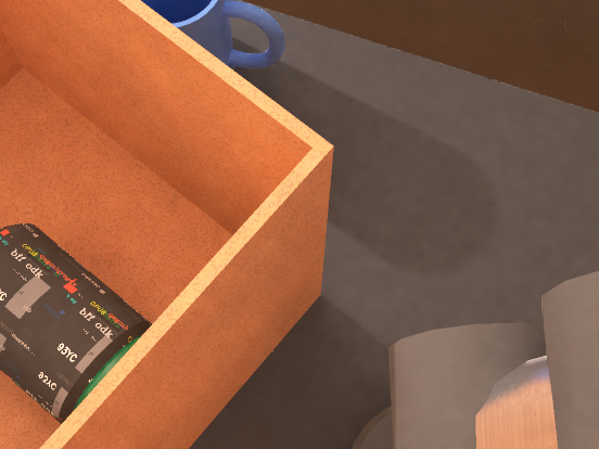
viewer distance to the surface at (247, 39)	666 millimetres
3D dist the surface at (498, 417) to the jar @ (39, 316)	277 millimetres
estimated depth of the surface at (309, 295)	574 millimetres
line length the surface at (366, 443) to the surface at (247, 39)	289 millimetres
